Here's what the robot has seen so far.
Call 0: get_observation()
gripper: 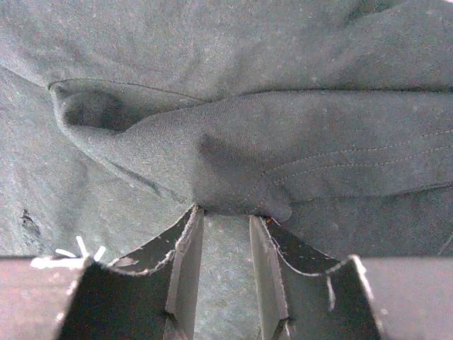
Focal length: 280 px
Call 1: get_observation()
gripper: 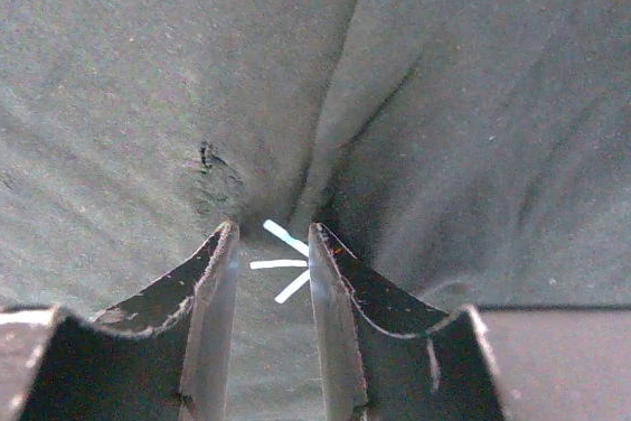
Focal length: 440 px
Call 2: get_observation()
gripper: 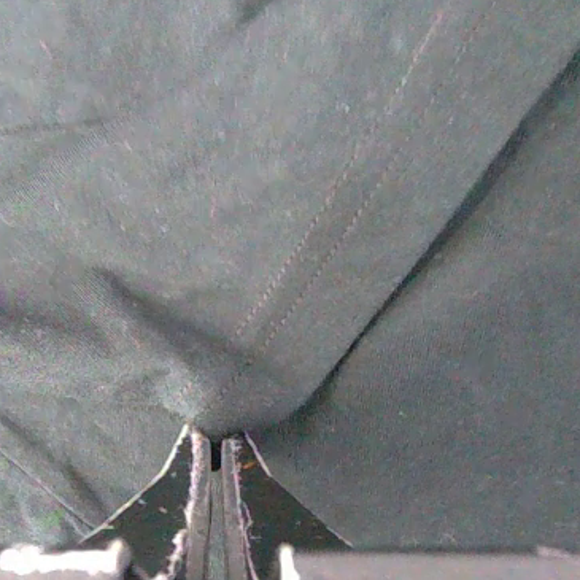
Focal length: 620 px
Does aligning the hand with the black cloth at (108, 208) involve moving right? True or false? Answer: false
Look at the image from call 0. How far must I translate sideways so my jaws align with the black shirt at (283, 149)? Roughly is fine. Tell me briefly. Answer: Roughly 26 mm right.
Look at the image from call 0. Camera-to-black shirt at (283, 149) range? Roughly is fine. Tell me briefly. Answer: The camera is 126 mm from the black shirt at (283, 149).
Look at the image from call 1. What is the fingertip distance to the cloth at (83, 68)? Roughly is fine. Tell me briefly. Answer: Looks like 79 mm.
